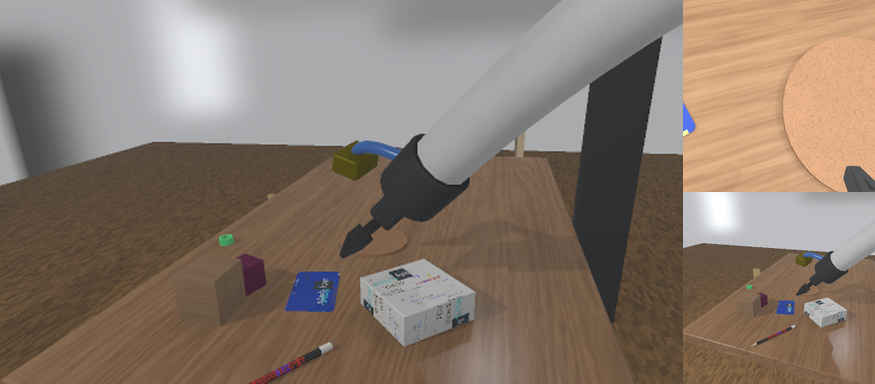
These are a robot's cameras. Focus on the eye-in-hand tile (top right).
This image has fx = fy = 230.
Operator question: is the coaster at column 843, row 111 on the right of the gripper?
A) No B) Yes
B) Yes
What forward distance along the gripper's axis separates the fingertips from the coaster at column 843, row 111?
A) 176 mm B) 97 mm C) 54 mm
C) 54 mm
